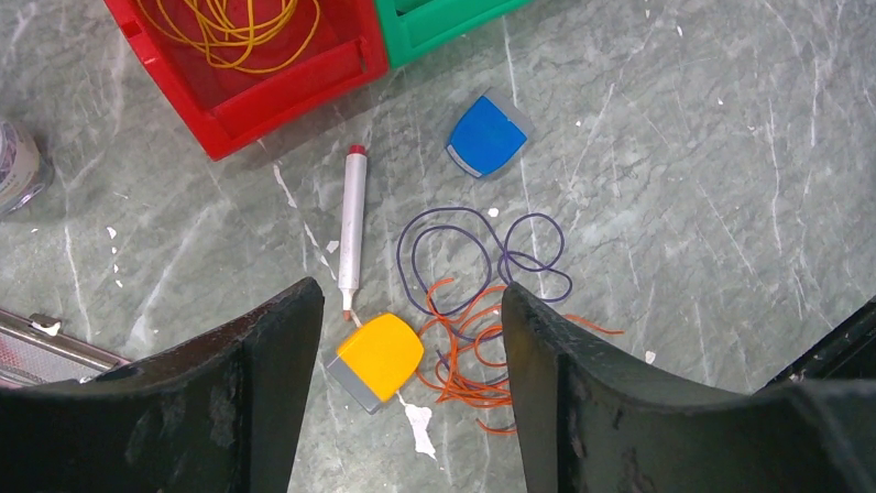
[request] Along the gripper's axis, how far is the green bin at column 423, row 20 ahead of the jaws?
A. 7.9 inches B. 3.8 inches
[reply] A
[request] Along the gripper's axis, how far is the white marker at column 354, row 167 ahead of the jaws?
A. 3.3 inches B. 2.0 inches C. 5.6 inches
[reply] C
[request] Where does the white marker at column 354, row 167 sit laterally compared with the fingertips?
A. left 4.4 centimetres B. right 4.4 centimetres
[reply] A
